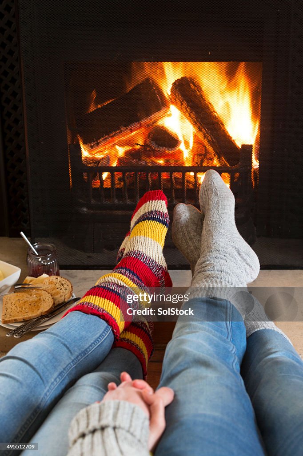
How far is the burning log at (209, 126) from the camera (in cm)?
143.0
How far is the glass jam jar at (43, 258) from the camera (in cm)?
124.4
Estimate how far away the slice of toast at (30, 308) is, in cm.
100.6
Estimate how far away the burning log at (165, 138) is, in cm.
146.4
